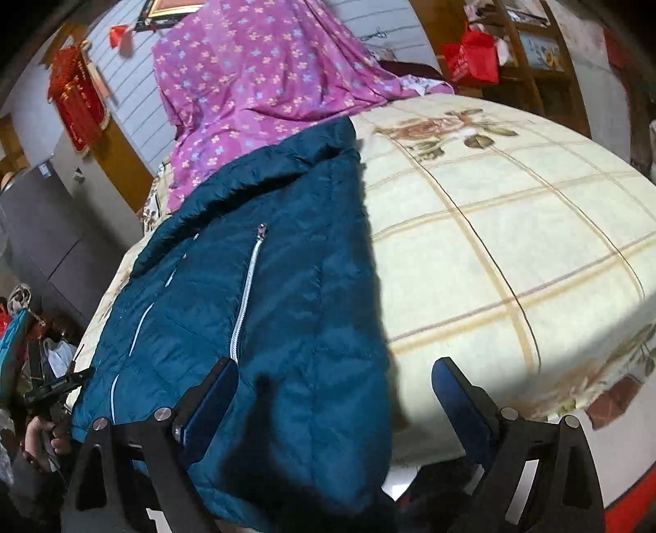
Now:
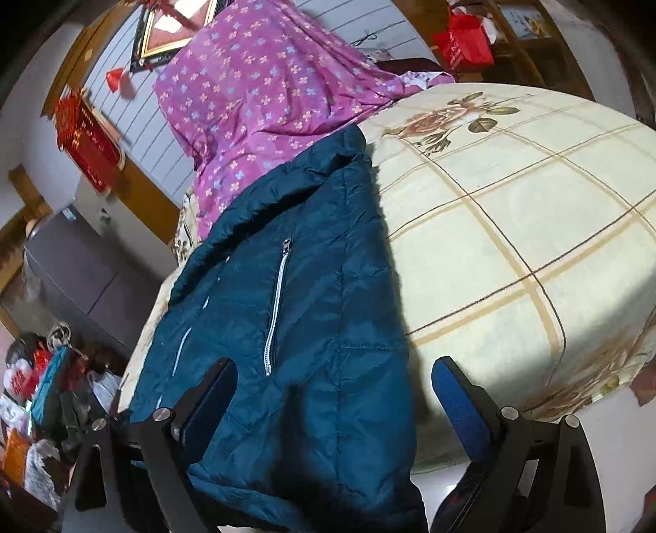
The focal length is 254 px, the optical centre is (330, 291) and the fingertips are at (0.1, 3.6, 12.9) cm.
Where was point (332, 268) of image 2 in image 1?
[310, 263]
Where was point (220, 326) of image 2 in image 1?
[184, 307]
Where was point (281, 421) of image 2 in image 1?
[248, 419]
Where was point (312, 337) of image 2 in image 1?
[286, 334]
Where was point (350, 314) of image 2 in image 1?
[329, 314]
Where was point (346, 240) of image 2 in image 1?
[327, 234]
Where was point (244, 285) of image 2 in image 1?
[212, 267]
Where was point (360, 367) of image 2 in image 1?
[337, 372]
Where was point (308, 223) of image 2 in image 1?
[288, 211]
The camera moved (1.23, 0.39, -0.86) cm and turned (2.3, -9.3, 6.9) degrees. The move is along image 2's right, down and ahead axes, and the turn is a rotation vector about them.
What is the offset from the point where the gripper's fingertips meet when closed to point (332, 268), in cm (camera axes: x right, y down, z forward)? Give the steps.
In image 1: (310, 263)
Lens distortion: small
Corrected for the turn = (310, 263) rotated by (-2.3, 9.3, -6.9) degrees = (349, 273)
Shift in x = 349 - 332 = 17 px
Pixels from centre = 349 - 330 = 19 px
Depth = (focal length * move right - pixels from centre * move ahead) / shift = (254 * 1.23 - 19 * (-0.86)) / 17 = (312.42 - (-16.34)) / 17 = 328.76 / 17 = 19.3 cm
Right of the camera = (x - centre x) * depth / focal length = (332 - 330) * 19.3 / 254 = 0.2 cm
Down from the camera = (y - centre y) * depth / focal length = (268 - 291) * 19.3 / 254 = -1.7 cm
From the fingertips = (right, down, depth) - fingertips = (0.2, -1.7, 19.3) - (0.1, 3.6, 12.9) = (0.1, -5.3, 6.4) cm
Between the fingers? no
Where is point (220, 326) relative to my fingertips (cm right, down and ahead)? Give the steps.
In image 1: (184, 307)
Lens distortion: too large to triangulate
Depth by eye ≈ 25.3 cm
Right of the camera ≈ -11.9 cm
Down from the camera ≈ 3.8 cm
From the fingertips = (right, down, depth) - fingertips = (-11.9, 3.8, 25.3) - (0.1, 3.6, 12.9) = (-12.0, 0.2, 12.4) cm
Between the fingers? no
